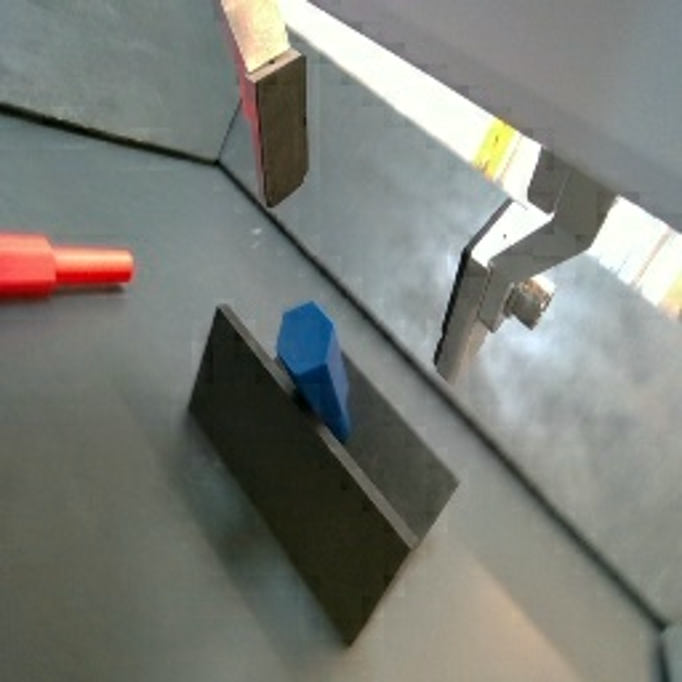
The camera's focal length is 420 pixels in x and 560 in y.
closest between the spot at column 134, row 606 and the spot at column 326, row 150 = spot at column 134, row 606
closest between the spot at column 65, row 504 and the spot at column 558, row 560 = spot at column 65, row 504
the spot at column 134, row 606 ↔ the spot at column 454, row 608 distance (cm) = 16
